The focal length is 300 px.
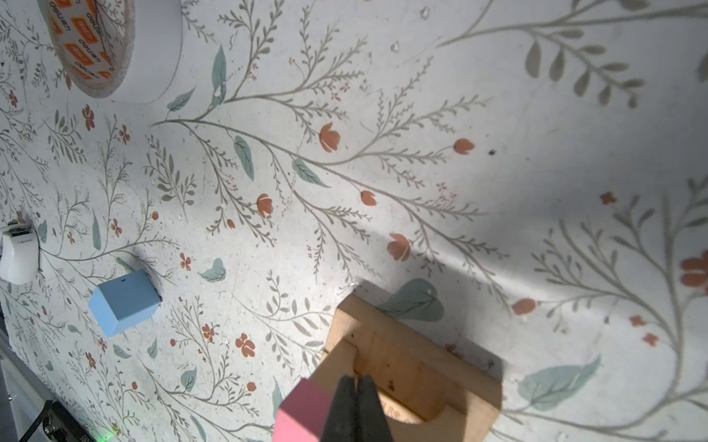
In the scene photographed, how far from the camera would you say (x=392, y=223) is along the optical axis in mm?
132

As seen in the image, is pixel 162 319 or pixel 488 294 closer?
pixel 488 294

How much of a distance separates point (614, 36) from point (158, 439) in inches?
16.35

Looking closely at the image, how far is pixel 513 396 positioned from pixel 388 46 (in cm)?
14.2

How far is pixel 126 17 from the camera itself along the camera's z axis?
5.76 inches

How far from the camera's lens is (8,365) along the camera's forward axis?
19.58 inches

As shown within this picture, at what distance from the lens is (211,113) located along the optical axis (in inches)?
6.61

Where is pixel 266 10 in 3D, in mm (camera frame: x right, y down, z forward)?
(-40, -91, 138)

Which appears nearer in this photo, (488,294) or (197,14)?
(488,294)

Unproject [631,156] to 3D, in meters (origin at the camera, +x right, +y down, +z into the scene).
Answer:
(0.085, -0.019, 0.091)

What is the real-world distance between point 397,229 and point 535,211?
0.173ft

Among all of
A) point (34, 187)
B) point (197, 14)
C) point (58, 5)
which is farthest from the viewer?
point (34, 187)

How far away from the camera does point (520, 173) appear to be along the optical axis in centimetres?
10.5

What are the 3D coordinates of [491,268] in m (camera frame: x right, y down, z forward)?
(0.054, 0.017, 0.116)

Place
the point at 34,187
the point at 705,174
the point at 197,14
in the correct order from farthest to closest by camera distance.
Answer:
the point at 34,187, the point at 197,14, the point at 705,174

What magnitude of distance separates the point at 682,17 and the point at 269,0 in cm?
14.6

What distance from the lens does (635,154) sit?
3.55 inches

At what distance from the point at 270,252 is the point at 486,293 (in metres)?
0.112

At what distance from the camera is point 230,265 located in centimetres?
18.8

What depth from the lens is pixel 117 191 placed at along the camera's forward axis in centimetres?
23.0

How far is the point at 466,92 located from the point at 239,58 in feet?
0.367

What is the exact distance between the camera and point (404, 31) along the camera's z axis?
113mm

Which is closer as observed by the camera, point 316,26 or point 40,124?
point 316,26
